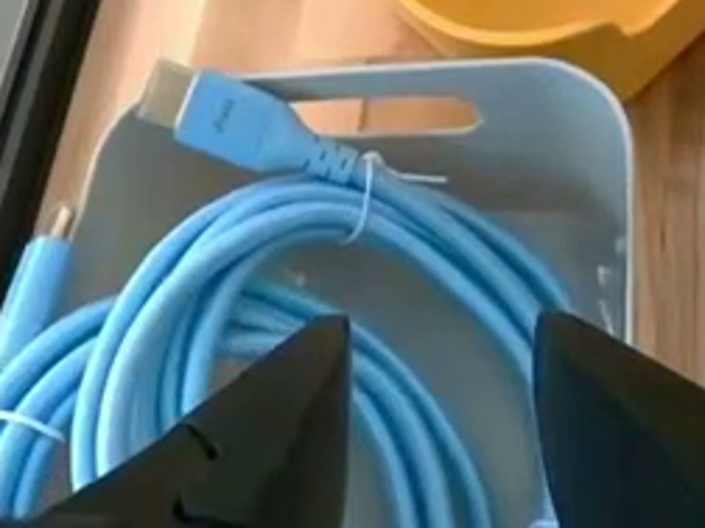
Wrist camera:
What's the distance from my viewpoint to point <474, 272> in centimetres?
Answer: 24.0
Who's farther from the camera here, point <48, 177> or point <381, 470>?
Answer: point <48, 177>
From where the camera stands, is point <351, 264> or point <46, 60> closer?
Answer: point <351, 264>
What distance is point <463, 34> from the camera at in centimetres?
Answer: 21.6
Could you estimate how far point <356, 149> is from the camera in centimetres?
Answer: 26.0
